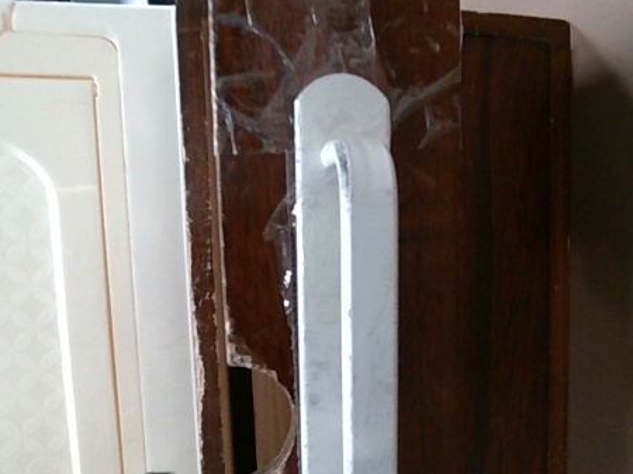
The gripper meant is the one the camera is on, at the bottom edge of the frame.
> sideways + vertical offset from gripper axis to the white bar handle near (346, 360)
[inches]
right by 0.4, up by 1.4
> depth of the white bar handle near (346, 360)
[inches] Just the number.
5.7
